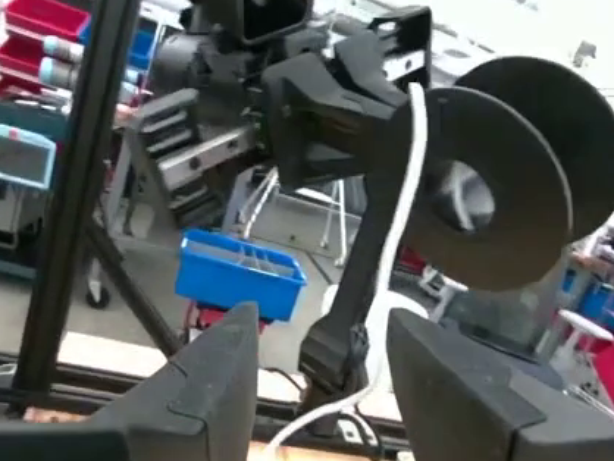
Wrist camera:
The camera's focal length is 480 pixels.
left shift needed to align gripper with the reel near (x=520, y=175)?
Nope

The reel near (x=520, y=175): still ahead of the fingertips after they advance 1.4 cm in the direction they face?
Yep

